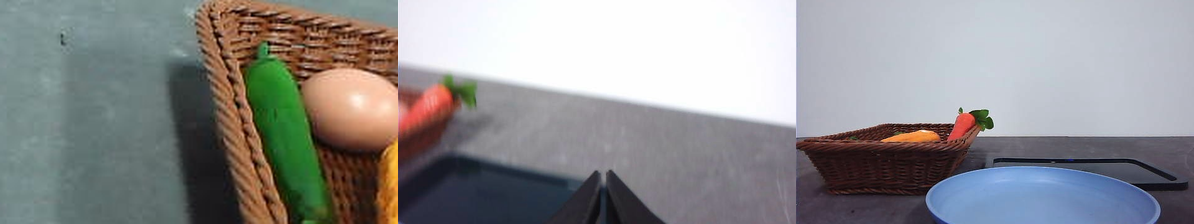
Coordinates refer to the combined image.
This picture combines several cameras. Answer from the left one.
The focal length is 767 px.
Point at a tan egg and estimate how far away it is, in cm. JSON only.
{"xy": [356, 110], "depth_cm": 39.9}
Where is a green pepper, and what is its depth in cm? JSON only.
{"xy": [288, 148], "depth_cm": 35.8}
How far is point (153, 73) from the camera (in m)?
0.478
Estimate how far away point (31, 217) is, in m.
0.336
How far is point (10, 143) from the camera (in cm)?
37.9
